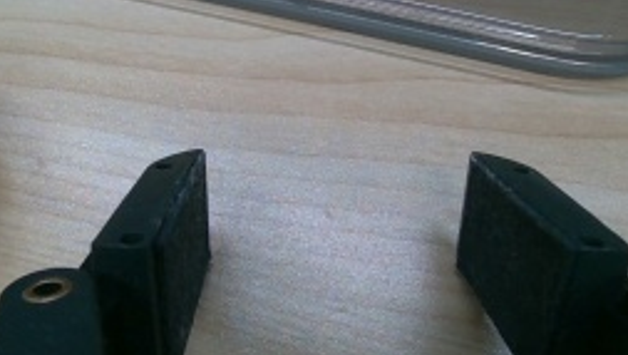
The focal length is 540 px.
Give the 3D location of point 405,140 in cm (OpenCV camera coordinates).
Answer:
(2.0, -0.8, 12.2)

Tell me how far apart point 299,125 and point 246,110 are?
1.3cm

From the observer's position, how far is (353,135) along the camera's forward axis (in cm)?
12.3

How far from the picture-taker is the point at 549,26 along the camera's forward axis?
0.457 ft

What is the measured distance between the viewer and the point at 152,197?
0.251ft

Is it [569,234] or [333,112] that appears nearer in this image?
[569,234]

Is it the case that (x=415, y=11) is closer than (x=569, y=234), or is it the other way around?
(x=569, y=234)

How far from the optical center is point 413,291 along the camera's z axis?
0.105 metres

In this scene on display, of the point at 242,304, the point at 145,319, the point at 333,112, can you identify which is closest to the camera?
the point at 145,319

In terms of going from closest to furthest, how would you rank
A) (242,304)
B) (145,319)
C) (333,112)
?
(145,319) → (242,304) → (333,112)

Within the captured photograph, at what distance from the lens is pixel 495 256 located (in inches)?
3.27

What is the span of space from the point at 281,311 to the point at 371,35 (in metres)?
0.074

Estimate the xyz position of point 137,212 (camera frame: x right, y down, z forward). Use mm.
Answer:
(-24, 5, 73)

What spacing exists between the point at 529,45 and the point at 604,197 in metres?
0.042

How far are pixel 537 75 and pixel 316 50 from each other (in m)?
0.054

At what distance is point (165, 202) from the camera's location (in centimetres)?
7.5

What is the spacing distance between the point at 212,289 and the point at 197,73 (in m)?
0.054

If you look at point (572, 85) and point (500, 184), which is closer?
point (500, 184)

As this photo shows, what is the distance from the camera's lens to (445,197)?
0.380 ft

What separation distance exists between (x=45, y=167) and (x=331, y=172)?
6.2 centimetres

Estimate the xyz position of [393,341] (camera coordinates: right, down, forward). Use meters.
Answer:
(0.015, 0.030, 0.101)

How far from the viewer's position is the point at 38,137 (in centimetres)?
11.9

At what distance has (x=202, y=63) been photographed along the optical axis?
0.431 feet
